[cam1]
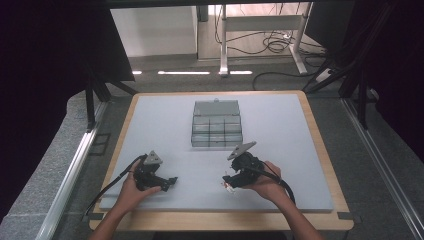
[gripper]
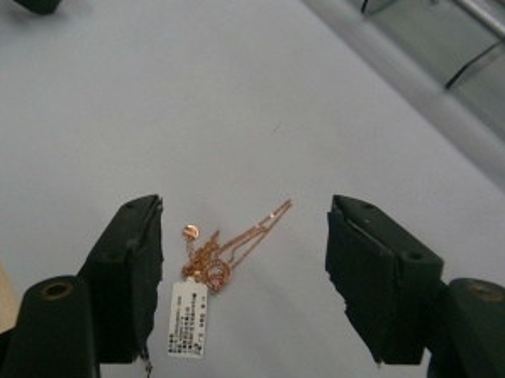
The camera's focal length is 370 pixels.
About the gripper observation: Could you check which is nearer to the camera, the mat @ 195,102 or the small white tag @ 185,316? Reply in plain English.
Of the mat @ 195,102 and the small white tag @ 185,316, the one in front from the camera's view is the small white tag.
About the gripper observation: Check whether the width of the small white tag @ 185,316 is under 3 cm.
yes
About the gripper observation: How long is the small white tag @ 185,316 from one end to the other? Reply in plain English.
The length of the small white tag @ 185,316 is about 3.3 cm.
